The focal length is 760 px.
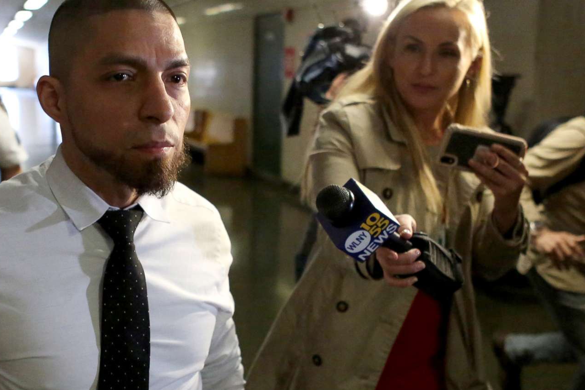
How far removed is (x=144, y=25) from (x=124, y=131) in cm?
17

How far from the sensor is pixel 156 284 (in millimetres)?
1276

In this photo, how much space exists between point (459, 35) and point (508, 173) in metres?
0.37

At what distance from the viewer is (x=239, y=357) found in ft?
4.86

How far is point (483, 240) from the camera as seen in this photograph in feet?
6.69

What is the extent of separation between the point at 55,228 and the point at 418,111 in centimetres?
115

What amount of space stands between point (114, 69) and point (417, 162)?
3.28 ft

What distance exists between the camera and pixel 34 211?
46.8 inches

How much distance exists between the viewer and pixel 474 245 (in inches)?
81.7

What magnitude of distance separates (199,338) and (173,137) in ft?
1.21

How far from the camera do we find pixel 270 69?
11.6 m

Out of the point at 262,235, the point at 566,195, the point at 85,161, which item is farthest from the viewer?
the point at 262,235

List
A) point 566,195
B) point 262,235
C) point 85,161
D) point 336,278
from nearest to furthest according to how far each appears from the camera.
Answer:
point 85,161 < point 336,278 < point 566,195 < point 262,235

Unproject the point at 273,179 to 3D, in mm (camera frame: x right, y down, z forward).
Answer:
(-304, -224, 11362)

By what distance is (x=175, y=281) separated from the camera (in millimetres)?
1311

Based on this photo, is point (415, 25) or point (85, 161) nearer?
point (85, 161)

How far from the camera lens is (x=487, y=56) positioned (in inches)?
82.2

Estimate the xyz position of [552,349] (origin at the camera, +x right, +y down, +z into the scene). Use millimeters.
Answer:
(1179, 720, 3691)

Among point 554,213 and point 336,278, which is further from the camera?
point 554,213

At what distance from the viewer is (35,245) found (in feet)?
3.82

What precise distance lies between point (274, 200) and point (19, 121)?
50.0 ft

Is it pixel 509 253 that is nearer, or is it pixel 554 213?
pixel 509 253

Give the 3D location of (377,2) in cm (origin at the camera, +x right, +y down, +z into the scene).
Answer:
(77, -181, 750)
